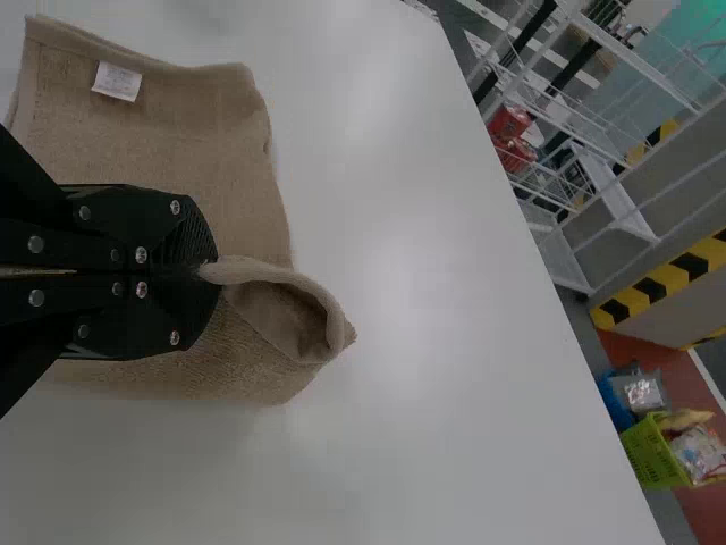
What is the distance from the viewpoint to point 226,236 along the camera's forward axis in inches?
12.66

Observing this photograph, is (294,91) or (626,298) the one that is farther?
(626,298)

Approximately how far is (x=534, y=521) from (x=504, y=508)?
2.7 cm

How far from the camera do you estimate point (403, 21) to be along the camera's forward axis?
848 millimetres

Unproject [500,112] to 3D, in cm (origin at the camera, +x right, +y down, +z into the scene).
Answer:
(47.6, -56.4, 159.8)

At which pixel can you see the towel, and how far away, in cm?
(170,136), 34.9 cm

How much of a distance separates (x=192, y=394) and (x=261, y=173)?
7.56 inches

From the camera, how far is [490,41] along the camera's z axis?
4626 mm

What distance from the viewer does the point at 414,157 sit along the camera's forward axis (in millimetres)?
557

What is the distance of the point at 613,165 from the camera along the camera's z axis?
7.494 ft

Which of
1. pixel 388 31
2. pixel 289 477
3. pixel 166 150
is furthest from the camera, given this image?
pixel 388 31

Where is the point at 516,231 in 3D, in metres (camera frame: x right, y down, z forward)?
(0.189, -0.049, 0.567)

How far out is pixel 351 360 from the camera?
1.065 ft

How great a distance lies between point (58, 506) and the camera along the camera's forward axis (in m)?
0.198

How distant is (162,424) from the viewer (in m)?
0.238

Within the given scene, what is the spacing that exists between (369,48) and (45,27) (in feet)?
1.555

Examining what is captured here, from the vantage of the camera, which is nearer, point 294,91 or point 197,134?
point 197,134

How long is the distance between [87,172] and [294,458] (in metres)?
0.232
